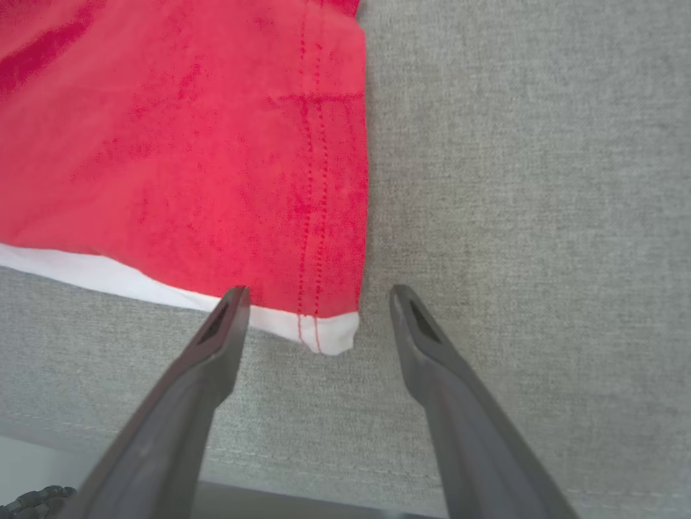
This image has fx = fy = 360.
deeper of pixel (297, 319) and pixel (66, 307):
pixel (66, 307)
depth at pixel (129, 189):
12 centimetres
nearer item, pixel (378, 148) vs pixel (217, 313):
pixel (217, 313)
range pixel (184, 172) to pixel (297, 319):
7 centimetres
